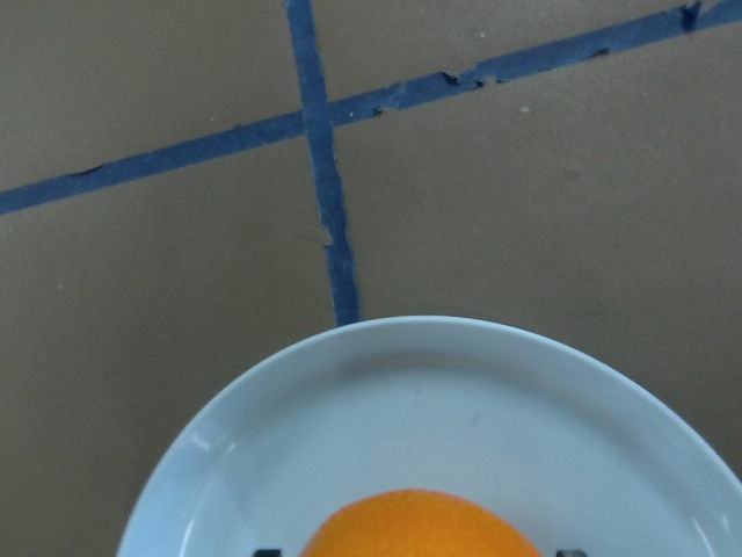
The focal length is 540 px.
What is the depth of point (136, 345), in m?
0.20
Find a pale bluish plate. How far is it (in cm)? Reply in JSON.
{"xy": [493, 414], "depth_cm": 16.1}
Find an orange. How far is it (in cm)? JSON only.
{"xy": [408, 522], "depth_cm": 13.0}
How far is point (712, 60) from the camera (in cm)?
16.8
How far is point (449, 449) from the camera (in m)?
0.16
